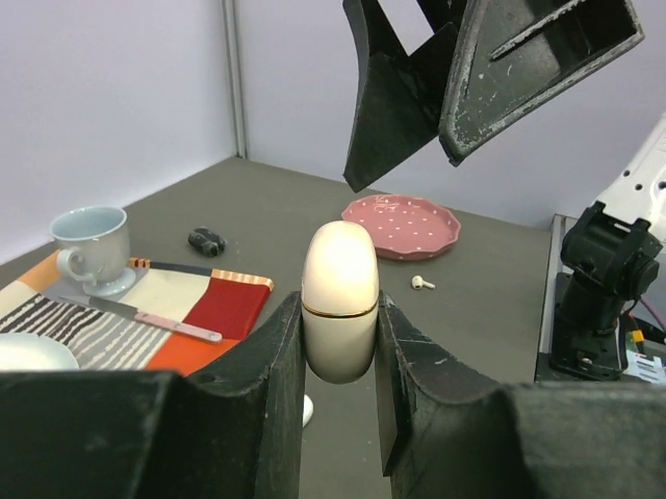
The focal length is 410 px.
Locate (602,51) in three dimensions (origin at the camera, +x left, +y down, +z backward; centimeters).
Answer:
(-9.6, -7.3, -14.7)

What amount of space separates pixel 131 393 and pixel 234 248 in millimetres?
613

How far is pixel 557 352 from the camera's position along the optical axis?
46.2cm

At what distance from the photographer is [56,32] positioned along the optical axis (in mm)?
588

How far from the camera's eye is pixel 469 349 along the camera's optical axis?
0.474 m

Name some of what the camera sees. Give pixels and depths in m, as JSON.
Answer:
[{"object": "cream case", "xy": [339, 273], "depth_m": 0.110}]

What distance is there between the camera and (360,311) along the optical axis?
0.110m

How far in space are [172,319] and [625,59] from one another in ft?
2.446

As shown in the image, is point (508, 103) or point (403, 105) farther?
point (403, 105)

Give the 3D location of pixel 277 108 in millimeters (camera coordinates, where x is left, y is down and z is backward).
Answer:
(139, -323, -924)

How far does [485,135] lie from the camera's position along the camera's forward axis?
0.464 feet

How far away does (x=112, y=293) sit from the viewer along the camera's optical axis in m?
0.523

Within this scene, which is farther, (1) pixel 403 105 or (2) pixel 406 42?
(2) pixel 406 42

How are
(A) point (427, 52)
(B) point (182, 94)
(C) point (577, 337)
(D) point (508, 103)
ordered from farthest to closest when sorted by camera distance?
(B) point (182, 94) → (C) point (577, 337) → (A) point (427, 52) → (D) point (508, 103)

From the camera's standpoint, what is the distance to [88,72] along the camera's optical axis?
0.644 metres

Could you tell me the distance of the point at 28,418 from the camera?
0.032m

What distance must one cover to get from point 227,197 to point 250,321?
1.204ft

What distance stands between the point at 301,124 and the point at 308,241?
37.5cm
